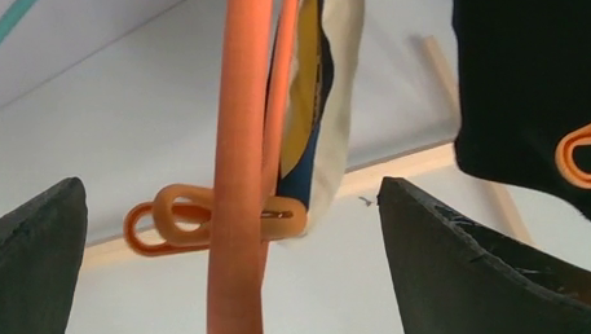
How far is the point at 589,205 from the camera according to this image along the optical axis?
295 mm

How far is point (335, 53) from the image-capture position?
260 mm

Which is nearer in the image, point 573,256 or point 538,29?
point 538,29

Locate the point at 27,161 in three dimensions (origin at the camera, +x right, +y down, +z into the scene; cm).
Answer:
(-31.7, -0.6, 63.0)

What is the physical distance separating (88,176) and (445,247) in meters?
0.575

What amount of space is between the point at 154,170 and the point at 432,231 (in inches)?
21.03

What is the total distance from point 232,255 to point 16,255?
0.041 meters

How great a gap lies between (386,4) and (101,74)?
0.360 meters

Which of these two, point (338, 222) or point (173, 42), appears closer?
point (338, 222)

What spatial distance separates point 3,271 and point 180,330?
0.480 meters

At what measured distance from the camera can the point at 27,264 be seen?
0.338 ft

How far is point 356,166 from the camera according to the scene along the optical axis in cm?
59.9

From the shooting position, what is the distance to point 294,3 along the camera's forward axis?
8.37 inches

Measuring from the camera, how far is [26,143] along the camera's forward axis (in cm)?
63.8

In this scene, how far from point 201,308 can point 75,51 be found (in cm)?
35.1

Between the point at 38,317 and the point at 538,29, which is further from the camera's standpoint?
the point at 538,29

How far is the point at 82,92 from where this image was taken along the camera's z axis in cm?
66.0

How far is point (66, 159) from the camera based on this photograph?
24.70 inches

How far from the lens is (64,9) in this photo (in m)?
0.599

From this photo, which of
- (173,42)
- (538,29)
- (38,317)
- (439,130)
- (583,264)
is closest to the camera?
(38,317)

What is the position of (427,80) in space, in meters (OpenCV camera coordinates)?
(0.145, -0.097, 0.629)

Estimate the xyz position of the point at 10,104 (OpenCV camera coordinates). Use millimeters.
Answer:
(-358, -78, 661)

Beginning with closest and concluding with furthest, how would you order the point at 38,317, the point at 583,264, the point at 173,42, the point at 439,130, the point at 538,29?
1. the point at 38,317
2. the point at 538,29
3. the point at 583,264
4. the point at 439,130
5. the point at 173,42
